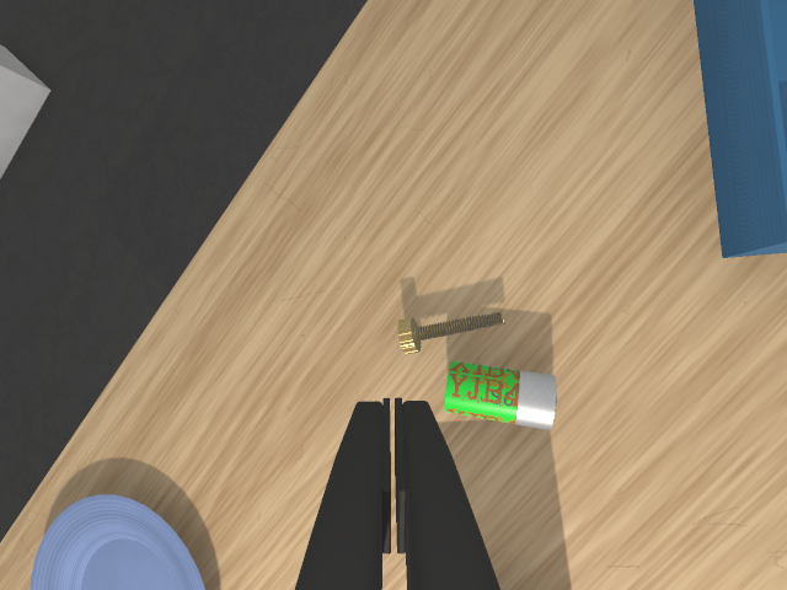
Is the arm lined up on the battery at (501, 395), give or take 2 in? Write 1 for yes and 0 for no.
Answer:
0
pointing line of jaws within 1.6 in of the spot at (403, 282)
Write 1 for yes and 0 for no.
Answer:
1
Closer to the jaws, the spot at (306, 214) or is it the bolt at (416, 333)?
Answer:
The bolt at (416, 333).
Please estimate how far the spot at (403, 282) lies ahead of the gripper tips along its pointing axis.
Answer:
5.5 in.
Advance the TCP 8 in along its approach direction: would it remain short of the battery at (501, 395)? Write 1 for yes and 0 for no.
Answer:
0
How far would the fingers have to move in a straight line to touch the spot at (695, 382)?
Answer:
6.7 in.
